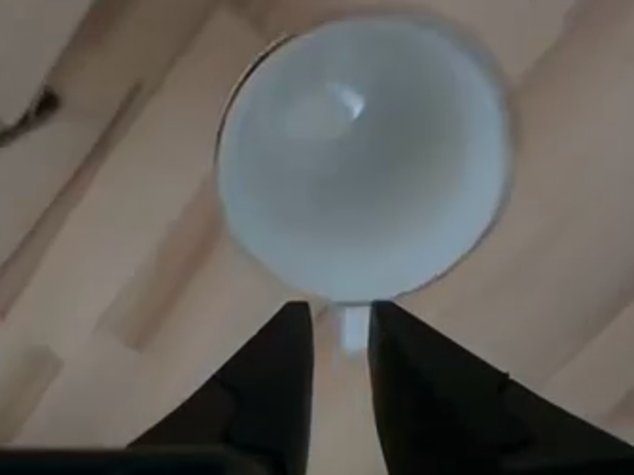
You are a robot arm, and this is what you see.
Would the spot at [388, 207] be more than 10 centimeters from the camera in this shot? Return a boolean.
true
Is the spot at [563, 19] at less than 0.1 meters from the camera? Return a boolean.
false
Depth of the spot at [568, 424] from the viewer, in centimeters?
6.6 centimeters
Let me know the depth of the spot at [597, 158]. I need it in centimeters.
31.6 centimeters
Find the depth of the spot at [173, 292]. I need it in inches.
12.8 inches
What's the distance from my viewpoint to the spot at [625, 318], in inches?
13.9 inches
